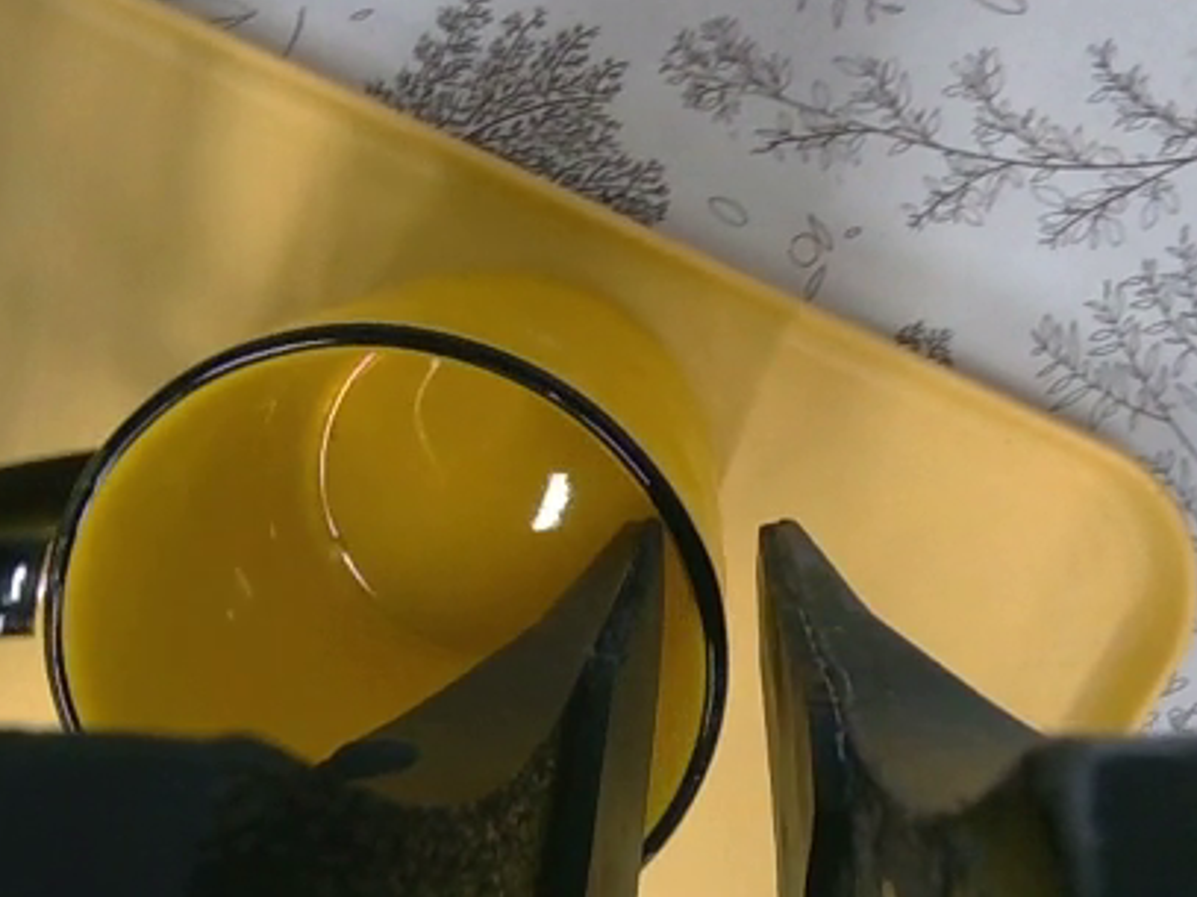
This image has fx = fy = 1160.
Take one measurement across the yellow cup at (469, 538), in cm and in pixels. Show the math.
True size ~ 8.3 cm
Opposite edges: (84, 455), (720, 592)
Size in pixels = sqrt((720 - 84)**2 + (592 - 455)**2) = 651 px
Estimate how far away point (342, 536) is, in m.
0.223
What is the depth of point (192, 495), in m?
0.175
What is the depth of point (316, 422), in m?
0.216
